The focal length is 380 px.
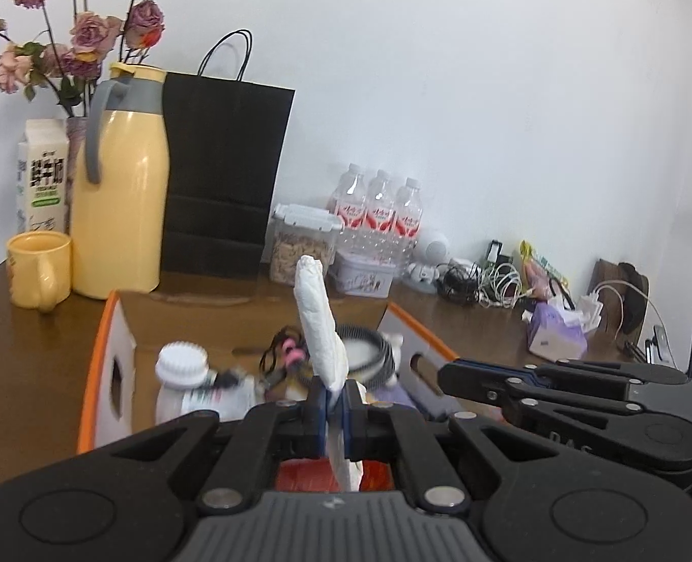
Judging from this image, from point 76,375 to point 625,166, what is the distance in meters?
1.46

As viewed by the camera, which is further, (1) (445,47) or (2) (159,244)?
(1) (445,47)

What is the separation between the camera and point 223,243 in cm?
60.3

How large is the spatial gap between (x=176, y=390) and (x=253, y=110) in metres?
0.46

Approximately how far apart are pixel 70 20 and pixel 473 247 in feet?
3.41

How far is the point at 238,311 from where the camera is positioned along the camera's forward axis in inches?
15.45

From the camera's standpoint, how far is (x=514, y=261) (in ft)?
3.02

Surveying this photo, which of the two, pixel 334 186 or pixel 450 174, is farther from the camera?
pixel 450 174

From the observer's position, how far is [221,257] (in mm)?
609

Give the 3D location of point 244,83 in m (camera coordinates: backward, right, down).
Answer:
(-0.530, -0.157, -0.315)

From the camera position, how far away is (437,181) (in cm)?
80.6

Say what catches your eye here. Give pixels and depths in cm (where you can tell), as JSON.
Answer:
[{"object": "food container", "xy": [305, 249]}, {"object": "white-capped bottle", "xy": [185, 381], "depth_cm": 25.4}, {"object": "red cardboard box", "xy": [104, 361], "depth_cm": 23.4}, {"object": "yellow mug", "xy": [38, 269], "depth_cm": 33.2}, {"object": "coiled cable", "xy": [363, 348]}, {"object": "yellow jug", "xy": [121, 193], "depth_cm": 40.5}]

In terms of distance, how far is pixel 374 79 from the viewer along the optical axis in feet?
2.24

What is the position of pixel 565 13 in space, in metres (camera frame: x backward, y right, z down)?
(-0.728, 0.615, -0.751)

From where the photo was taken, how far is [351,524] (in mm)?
51

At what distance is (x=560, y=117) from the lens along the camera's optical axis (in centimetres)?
83.9

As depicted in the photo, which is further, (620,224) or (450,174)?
(620,224)

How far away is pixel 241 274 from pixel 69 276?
0.954 ft
